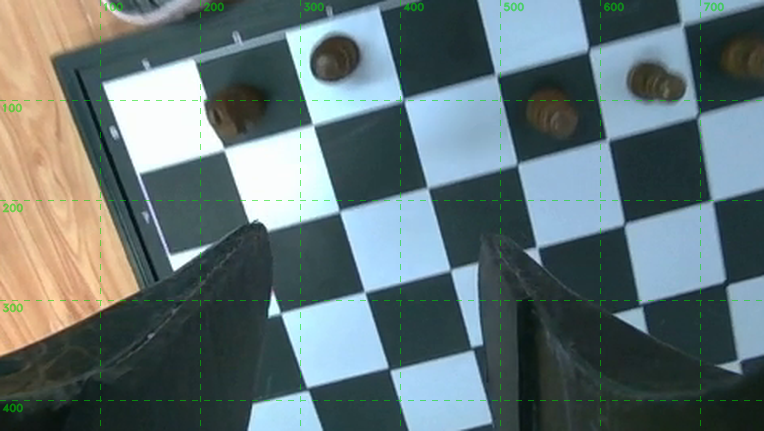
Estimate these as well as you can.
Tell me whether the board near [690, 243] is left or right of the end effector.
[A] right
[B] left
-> A
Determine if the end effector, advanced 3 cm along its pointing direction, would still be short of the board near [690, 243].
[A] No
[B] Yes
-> B
